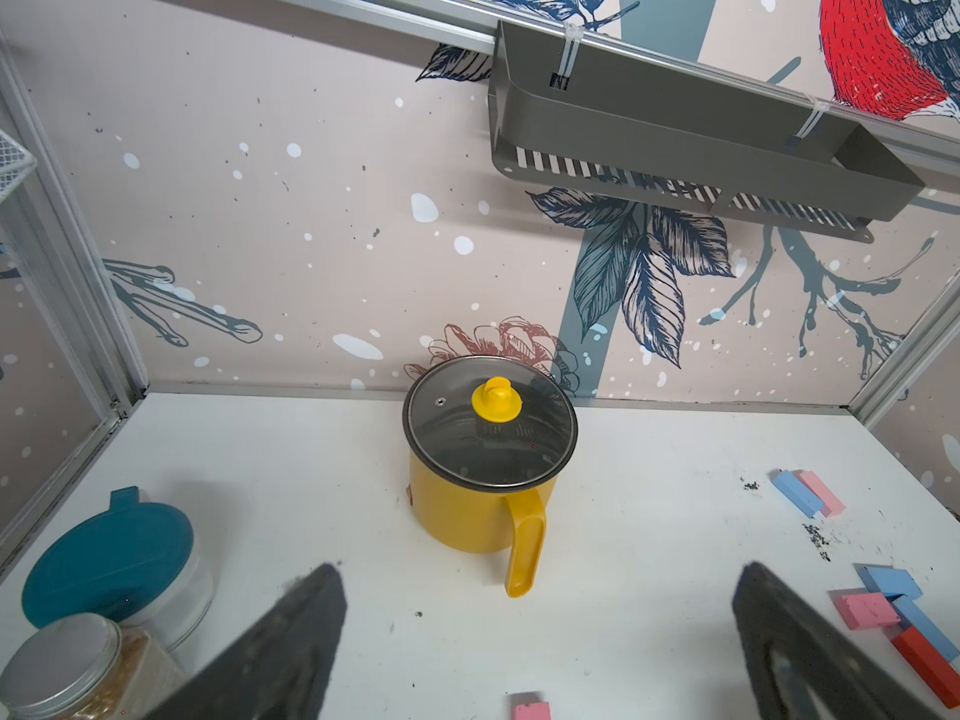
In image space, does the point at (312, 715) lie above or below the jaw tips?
below
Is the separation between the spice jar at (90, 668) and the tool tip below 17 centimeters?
no
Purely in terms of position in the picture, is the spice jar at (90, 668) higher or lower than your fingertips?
lower
